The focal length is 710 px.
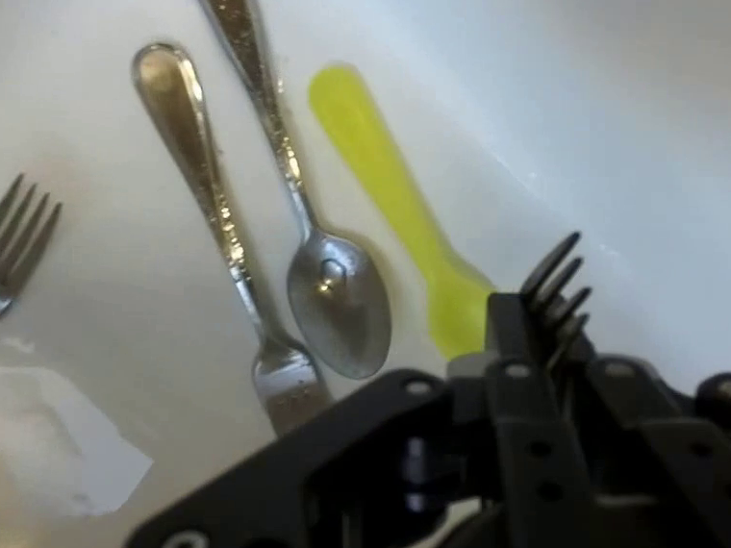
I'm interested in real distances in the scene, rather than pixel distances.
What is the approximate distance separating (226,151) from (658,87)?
0.184 meters

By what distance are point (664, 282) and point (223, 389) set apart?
0.198m

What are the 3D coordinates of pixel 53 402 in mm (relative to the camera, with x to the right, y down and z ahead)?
(-133, 55, 308)

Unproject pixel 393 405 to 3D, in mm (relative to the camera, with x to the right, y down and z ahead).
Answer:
(5, 21, 115)

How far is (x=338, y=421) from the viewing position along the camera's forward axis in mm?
111

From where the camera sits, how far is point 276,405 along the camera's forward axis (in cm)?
30.8

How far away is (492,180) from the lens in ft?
0.989

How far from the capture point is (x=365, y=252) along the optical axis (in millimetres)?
305

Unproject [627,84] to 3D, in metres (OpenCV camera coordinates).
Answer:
(0.108, -0.078, 0.285)

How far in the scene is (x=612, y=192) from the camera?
0.974 ft

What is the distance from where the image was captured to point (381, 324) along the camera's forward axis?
1.007 ft

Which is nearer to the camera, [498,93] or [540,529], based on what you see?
[540,529]

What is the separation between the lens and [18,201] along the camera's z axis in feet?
0.982

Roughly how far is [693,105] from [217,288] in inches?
8.56

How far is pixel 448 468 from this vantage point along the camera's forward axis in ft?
0.406

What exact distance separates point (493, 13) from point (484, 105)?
3.6cm

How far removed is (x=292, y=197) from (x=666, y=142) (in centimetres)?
16.0

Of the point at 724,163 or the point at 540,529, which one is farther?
the point at 724,163

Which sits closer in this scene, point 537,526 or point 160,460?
point 537,526

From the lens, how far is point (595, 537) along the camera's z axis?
0.078 m

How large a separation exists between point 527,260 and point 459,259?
0.030 m
